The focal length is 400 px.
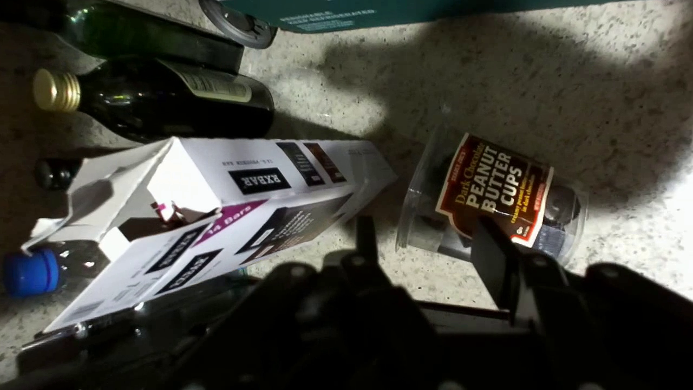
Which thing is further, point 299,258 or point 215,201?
point 299,258

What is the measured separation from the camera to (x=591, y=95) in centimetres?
36.0

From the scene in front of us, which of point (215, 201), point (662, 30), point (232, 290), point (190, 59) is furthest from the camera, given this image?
point (232, 290)

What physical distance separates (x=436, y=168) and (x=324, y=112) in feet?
0.712

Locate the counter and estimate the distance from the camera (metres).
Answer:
(611, 118), 0.354 metres

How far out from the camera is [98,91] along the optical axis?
1.165ft

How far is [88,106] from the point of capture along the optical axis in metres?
0.355

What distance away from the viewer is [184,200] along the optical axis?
231mm

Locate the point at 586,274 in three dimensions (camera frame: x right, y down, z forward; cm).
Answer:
(7.6, 2.5, 12.8)

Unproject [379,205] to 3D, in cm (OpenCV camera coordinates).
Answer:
(3.6, 1.1, 47.7)

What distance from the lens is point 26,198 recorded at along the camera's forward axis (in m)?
0.387

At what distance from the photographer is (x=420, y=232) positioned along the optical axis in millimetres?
347

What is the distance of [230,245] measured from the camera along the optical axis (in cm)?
28.4

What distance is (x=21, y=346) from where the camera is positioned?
381mm

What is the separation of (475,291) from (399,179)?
5.83 inches

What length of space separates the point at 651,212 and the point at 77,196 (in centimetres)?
43.3

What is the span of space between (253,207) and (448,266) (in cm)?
26.5

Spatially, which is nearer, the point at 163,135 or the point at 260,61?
the point at 163,135
